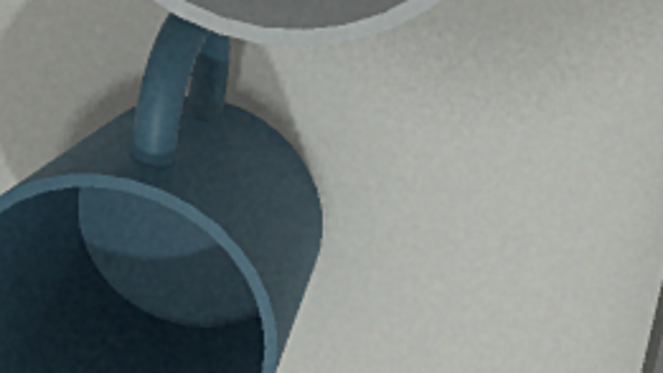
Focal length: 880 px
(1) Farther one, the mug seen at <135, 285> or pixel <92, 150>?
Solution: mug seen at <135, 285>
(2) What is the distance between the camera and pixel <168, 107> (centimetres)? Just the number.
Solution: 20.6
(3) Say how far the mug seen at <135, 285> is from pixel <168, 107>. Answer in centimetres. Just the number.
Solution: 10.6
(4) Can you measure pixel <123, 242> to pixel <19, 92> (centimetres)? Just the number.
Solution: 5.5
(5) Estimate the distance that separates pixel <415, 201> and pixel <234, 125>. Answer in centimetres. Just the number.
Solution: 6.1
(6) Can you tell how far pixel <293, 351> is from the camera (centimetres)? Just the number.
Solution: 30.0
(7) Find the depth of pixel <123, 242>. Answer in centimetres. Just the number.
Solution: 29.1
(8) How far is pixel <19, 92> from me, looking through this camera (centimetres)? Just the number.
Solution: 28.4
